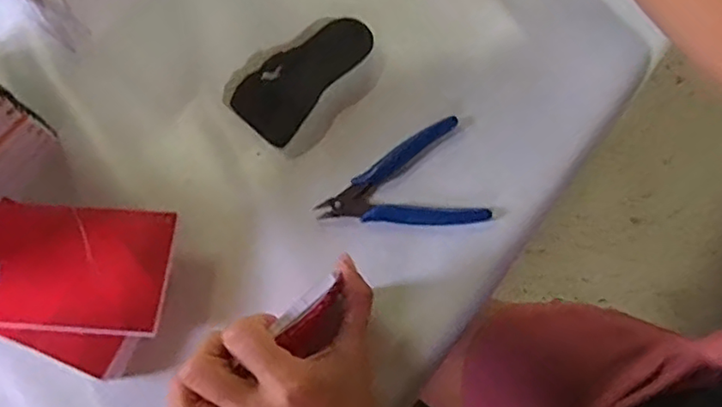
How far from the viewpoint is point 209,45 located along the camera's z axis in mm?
512

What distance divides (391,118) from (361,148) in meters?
0.034

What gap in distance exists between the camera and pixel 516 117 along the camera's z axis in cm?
45.3

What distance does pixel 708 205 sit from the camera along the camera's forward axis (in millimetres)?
1193

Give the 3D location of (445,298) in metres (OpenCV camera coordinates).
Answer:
(0.061, 0.068, 0.431)

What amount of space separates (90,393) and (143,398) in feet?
0.121

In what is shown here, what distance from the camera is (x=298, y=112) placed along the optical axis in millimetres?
470

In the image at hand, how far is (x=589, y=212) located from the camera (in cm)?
123.3

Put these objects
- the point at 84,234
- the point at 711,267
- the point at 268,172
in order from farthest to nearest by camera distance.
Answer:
the point at 711,267
the point at 268,172
the point at 84,234

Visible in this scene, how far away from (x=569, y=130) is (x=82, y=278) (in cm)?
35.7

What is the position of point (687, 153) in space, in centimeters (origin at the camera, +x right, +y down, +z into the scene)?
(68.1, -10.5, 120.9)

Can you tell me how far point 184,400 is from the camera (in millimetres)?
315

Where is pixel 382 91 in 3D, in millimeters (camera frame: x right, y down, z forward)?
(18, -88, 472)

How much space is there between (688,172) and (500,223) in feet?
3.237

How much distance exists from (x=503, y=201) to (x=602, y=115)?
106 mm

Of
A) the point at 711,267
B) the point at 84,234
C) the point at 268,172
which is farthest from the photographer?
the point at 711,267

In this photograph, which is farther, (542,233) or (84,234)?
(542,233)

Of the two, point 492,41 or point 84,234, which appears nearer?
point 84,234

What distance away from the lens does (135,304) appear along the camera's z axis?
0.398m

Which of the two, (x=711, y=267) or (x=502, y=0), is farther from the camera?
(x=711, y=267)

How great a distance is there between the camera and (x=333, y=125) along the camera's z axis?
46.7 cm

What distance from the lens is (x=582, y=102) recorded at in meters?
0.452

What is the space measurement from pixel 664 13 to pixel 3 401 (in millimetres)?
508
